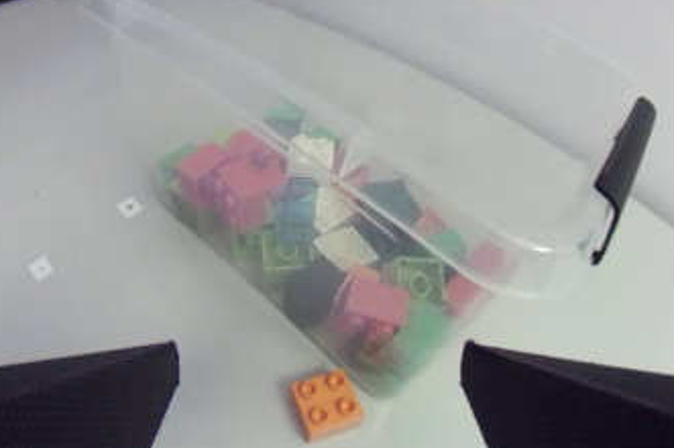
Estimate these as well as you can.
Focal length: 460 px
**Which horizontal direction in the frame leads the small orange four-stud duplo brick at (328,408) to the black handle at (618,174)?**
right

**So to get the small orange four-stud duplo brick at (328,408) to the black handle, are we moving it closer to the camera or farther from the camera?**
closer

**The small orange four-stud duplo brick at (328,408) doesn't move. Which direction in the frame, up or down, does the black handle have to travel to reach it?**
down

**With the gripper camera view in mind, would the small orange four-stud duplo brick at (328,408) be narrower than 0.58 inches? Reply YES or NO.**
NO

